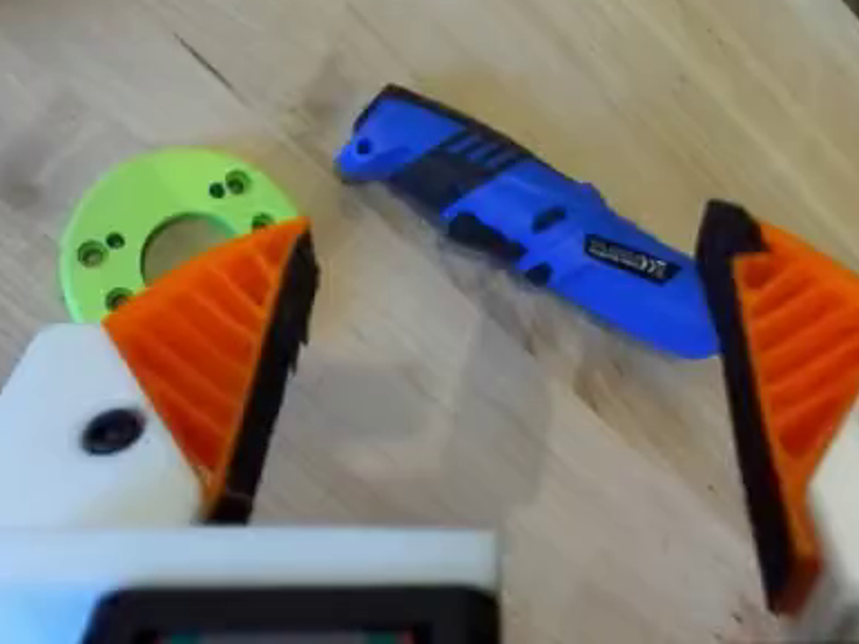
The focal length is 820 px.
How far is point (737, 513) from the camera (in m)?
0.412
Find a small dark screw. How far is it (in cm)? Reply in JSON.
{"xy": [114, 428], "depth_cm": 11.8}
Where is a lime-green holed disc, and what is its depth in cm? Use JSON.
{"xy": [186, 183], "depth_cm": 30.5}
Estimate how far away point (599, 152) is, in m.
0.418
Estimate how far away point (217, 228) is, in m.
0.318
